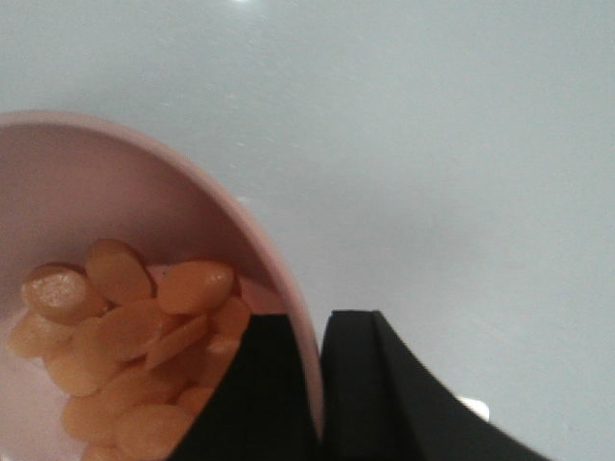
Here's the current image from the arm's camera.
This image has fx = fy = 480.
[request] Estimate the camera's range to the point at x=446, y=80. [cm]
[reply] 19.9 cm
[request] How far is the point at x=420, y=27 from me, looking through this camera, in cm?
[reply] 20.0 cm
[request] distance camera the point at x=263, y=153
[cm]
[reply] 20.3 cm
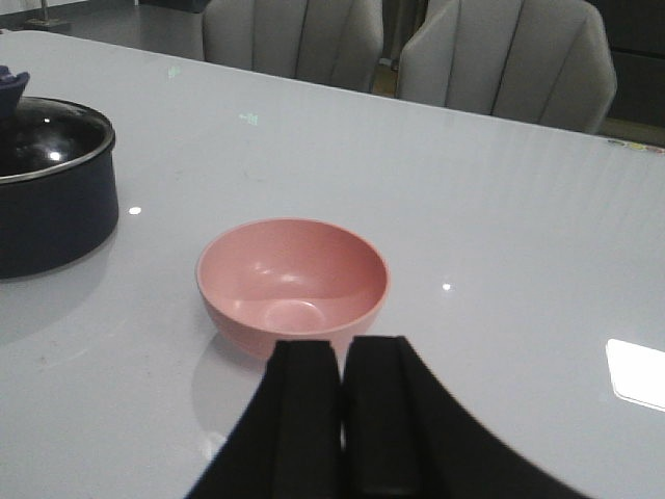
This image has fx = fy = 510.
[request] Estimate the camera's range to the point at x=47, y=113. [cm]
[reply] 43.9 cm
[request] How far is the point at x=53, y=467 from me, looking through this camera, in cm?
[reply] 27.9 cm
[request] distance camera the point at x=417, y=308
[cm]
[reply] 42.2 cm
